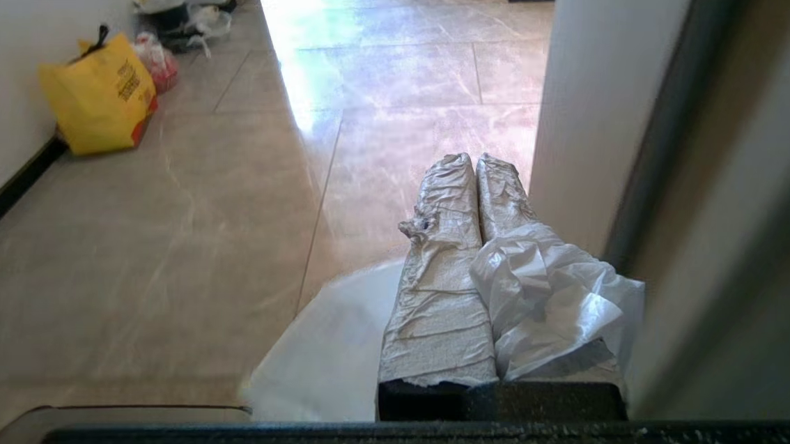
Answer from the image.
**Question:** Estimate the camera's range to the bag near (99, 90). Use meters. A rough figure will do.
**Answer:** 1.15

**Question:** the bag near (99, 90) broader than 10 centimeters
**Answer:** Yes.

